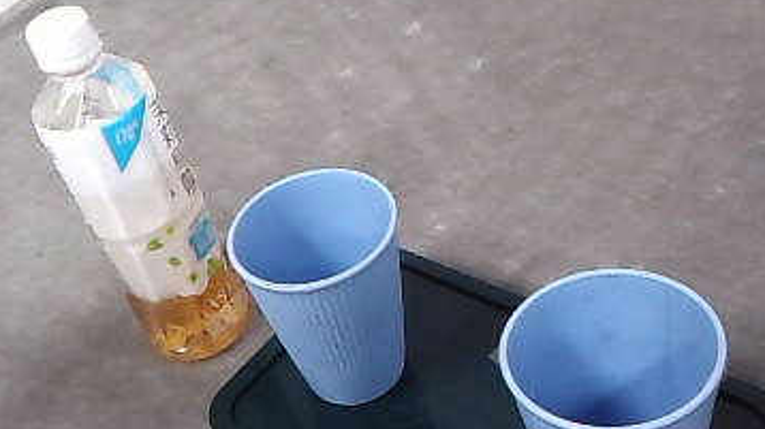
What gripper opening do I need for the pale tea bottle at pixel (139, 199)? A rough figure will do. around 2 in
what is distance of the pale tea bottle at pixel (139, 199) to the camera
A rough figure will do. around 19 in
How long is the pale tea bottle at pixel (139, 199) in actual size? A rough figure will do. around 8 in
